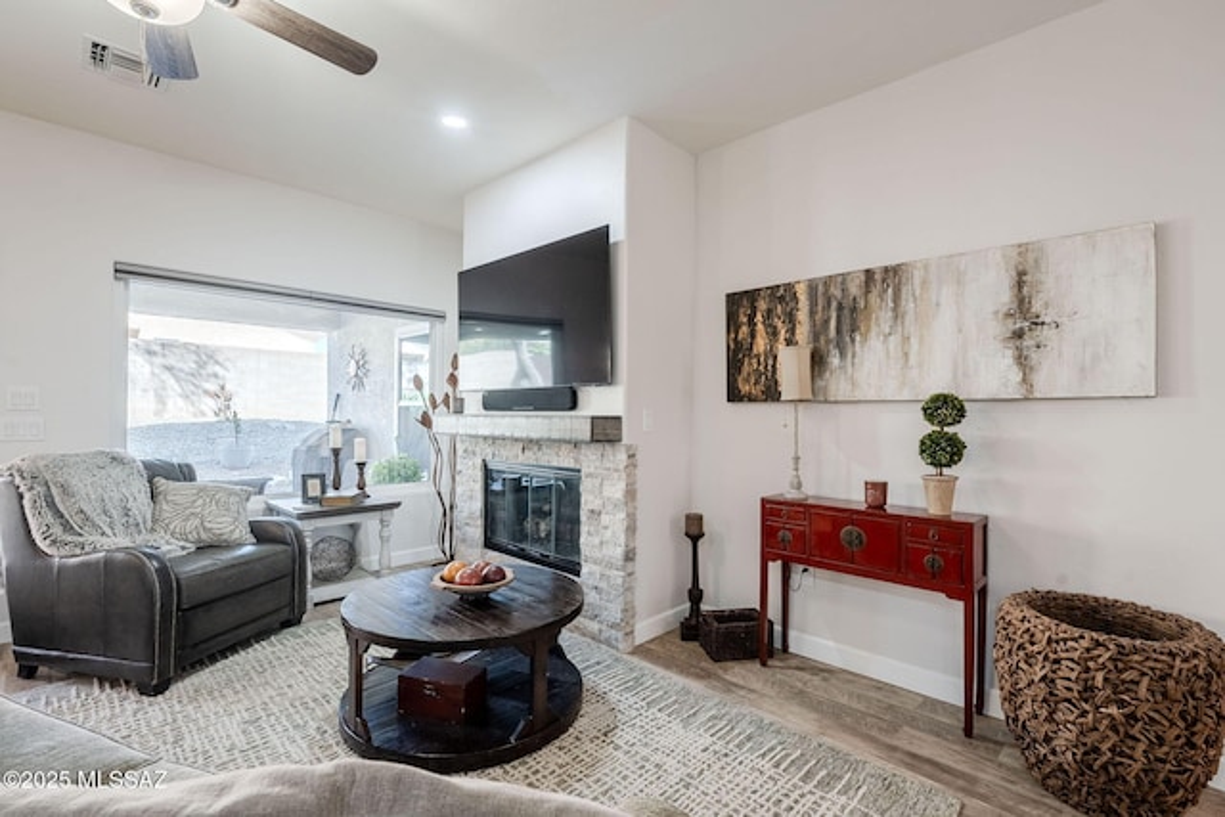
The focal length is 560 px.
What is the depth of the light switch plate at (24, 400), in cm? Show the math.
Endpoints: (2, 399), (40, 399)
True span ≈ 20.8 cm
Apparent span = 40 - 2 = 38 px
Depth = focal length · true span / apparent span = 560 · 20.8 / 38 = 306.5 cm
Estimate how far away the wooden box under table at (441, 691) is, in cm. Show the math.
Endpoints: (397, 689), (486, 689)
True span ≈ 33.3 cm
Apparent span = 486 - 397 = 89 px
Depth = focal length · true span / apparent span = 560 · 33.3 / 89 = 209.5 cm
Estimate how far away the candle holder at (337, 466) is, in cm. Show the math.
Endpoints: (336, 447), (335, 490)
True span ≈ 30.3 cm
Apparent span = √((336 - 335)² + (490 - 447)²) = 43 px
Depth = focal length · true span / apparent span = 560 · 30.3 / 43 = 394.6 cm
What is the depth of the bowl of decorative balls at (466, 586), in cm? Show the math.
Endpoints: (432, 577), (513, 580)
True span ≈ 32.5 cm
Apparent span = √((513 - 432)² + (580 - 577)²) = 81 px
Depth = focal length · true span / apparent span = 560 · 32.5 / 81 = 224.7 cm
